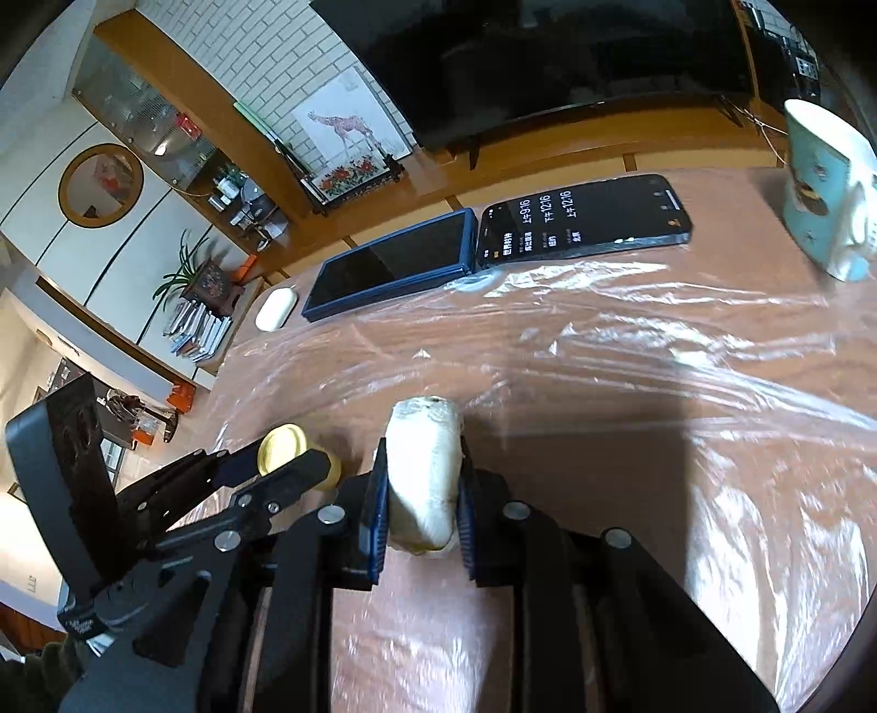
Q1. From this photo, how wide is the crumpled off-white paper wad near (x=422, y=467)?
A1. around 2.1 cm

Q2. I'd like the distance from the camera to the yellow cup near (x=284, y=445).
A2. around 16.9 cm

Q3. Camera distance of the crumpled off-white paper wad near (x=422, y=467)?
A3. around 9.4 cm

